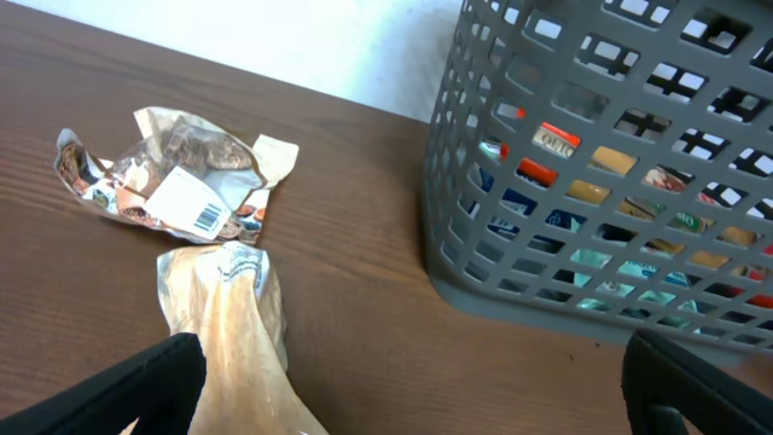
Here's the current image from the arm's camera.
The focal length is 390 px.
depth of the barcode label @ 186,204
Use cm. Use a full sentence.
The barcode label @ 186,204 is at a depth of 27.2 centimetres.
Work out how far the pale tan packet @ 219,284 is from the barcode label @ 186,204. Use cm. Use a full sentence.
Between the pale tan packet @ 219,284 and the barcode label @ 186,204, the distance is 8.7 centimetres.
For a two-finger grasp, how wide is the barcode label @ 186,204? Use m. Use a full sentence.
To fit around the barcode label @ 186,204, the fingers should spread 0.050 metres.
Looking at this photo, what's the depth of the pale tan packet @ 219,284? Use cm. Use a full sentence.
The depth of the pale tan packet @ 219,284 is 21.5 centimetres.
